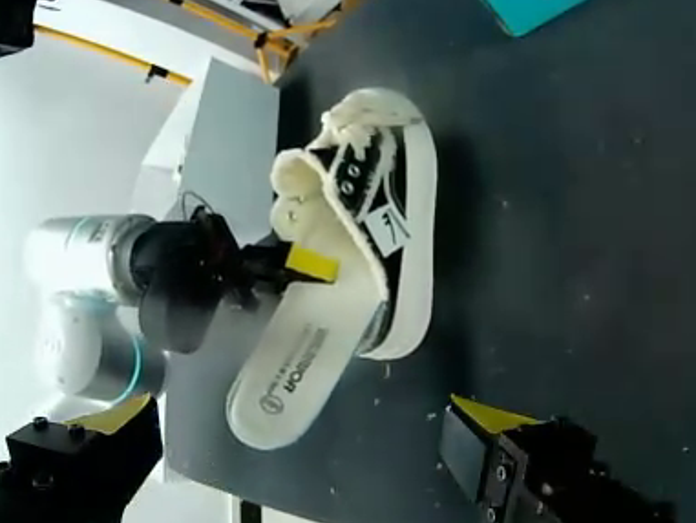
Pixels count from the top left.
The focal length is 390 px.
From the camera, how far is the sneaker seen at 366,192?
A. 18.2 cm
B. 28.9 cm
B. 28.9 cm
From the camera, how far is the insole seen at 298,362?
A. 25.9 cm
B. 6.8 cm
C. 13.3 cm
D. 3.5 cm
A. 25.9 cm
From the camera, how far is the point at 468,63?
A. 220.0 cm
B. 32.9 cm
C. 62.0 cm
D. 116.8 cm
B. 32.9 cm
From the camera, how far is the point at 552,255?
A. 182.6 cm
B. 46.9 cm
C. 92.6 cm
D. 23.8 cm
D. 23.8 cm
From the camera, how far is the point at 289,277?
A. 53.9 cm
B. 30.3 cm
B. 30.3 cm
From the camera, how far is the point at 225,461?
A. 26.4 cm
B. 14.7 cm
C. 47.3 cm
C. 47.3 cm
